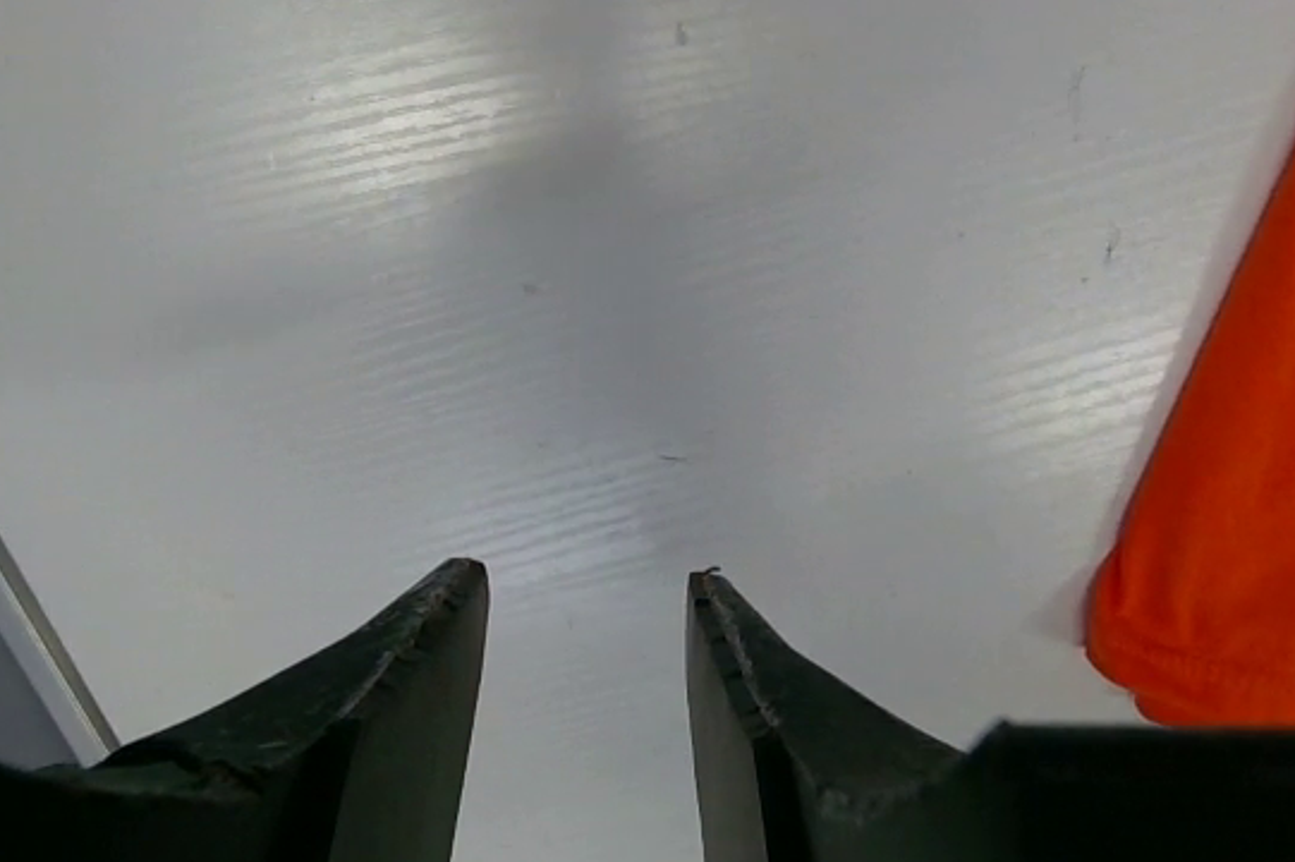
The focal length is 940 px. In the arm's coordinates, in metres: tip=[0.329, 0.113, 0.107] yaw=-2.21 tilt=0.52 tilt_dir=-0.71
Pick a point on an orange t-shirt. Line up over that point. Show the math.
Orange t-shirt: pixel (1236, 597)
Spot straight below the gripper: (581, 420)
Error right in the picture ~ 0.182 m
Error up in the picture ~ -0.052 m
Picture right, in the arm's axes = (cos(yaw), sin(yaw)) = (cos(-2.21), sin(-2.21)) = (-0.597, -0.803)
Picture up, in the arm's axes = (-sin(yaw), cos(yaw)) = (0.803, -0.597)
Move = error right * picture right + error up * picture up = 0.182 * (-0.597, -0.803) + (-0.052) * (0.803, -0.597) = (-0.150, -0.115) m
Goal = tip + move = (0.329, 0.113) + (-0.150, -0.115) = (0.179, -0.002) m
Length of the move = sqrt((-0.150)**2 + (-0.115)**2) = 0.189 m
Lined up before the move (within 0.02 m)? 0.189 >= 0.02, so no
